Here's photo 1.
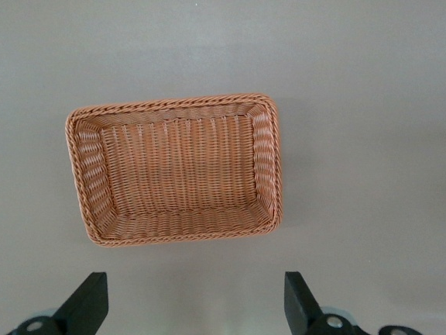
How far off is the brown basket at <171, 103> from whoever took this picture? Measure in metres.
Estimated at 0.474 meters.
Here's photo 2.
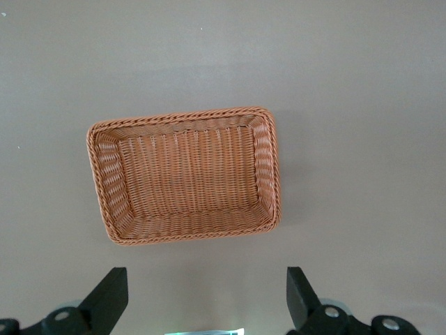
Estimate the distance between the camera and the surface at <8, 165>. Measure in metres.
Estimated at 0.550 meters.
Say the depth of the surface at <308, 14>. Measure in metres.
Estimated at 0.504 meters.
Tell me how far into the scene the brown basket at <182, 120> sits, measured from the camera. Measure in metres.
Approximately 0.485 meters.
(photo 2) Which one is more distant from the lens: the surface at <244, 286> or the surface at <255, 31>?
It's the surface at <244, 286>.
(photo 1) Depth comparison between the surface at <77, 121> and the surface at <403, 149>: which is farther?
The more distant is the surface at <403, 149>.
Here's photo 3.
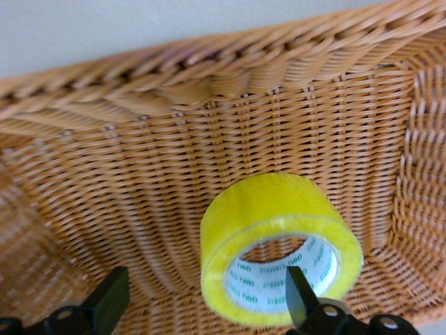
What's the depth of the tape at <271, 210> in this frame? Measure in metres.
Depth: 0.165 meters.
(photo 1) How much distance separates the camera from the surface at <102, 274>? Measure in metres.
Around 0.153 meters.
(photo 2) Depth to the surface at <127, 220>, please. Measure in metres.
Estimated at 0.562 meters.
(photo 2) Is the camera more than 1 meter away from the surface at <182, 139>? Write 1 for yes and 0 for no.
0
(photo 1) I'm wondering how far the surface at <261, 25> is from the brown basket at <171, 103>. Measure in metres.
Around 0.205 meters.
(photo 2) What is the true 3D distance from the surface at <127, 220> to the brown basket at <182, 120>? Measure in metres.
Best guess: 0.244 meters.
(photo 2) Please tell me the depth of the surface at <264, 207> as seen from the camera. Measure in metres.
The camera is 0.560 meters from the surface at <264, 207>.
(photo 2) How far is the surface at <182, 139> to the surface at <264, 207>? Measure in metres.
~0.218 meters
